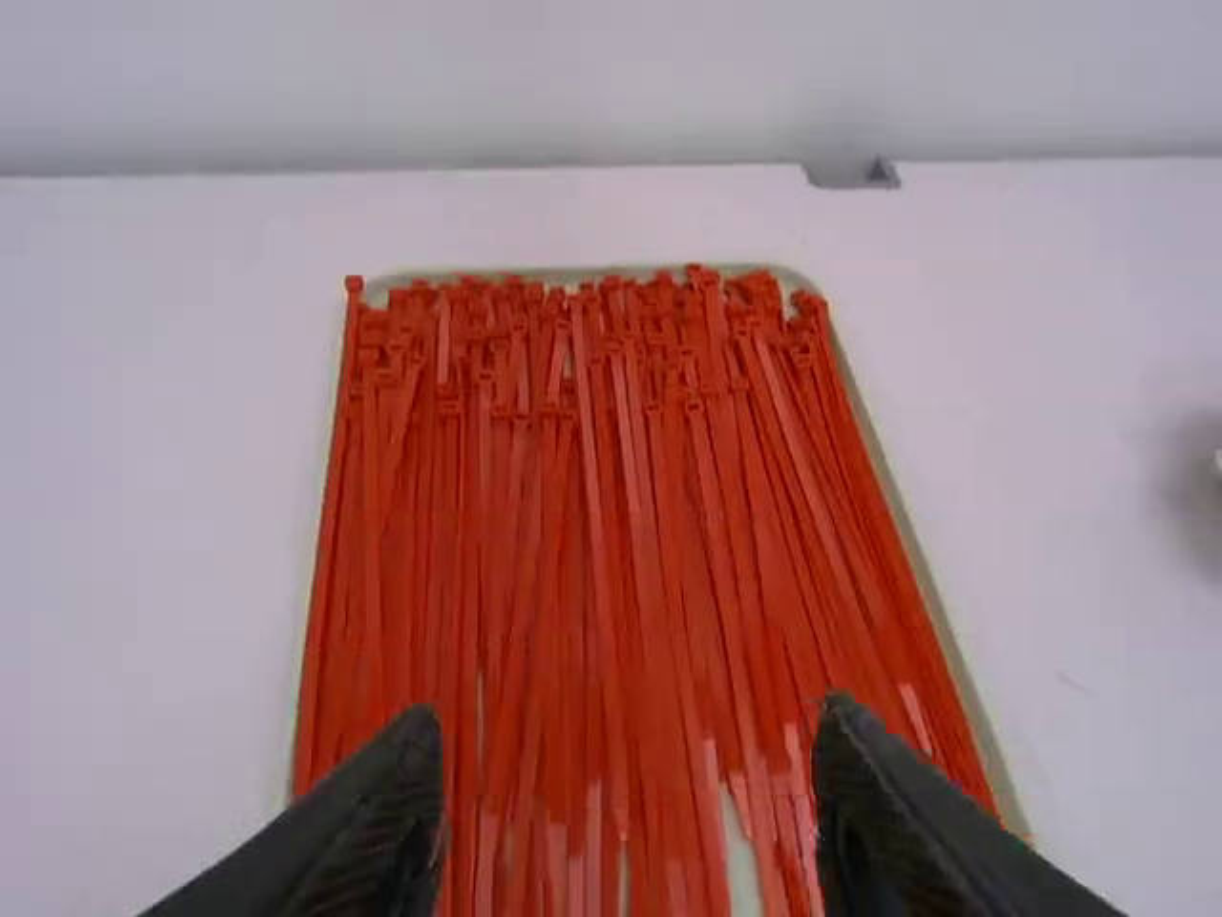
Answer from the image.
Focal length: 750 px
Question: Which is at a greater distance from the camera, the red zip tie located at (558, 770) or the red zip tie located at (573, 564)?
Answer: the red zip tie located at (573, 564)

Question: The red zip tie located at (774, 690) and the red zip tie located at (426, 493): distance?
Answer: 16.9 centimeters

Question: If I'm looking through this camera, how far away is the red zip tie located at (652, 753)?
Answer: 27.6 centimeters

